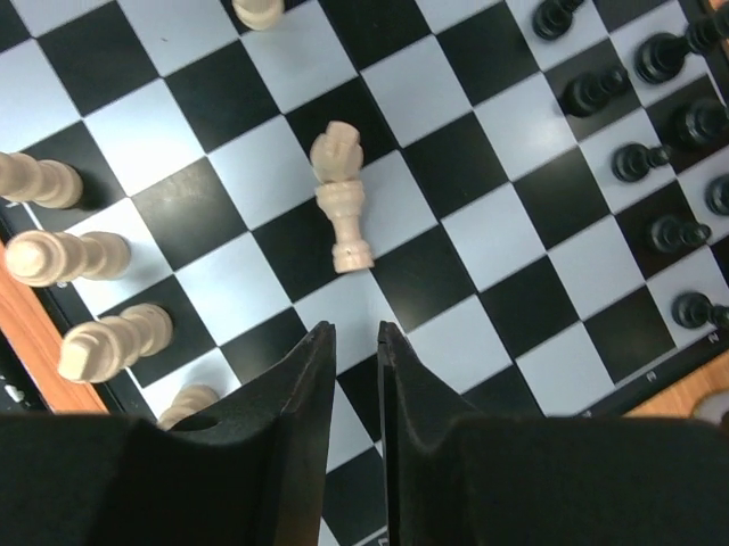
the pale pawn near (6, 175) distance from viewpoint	13.6 cm
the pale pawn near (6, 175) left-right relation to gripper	left
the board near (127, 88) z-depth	17.3 cm
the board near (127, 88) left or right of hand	left
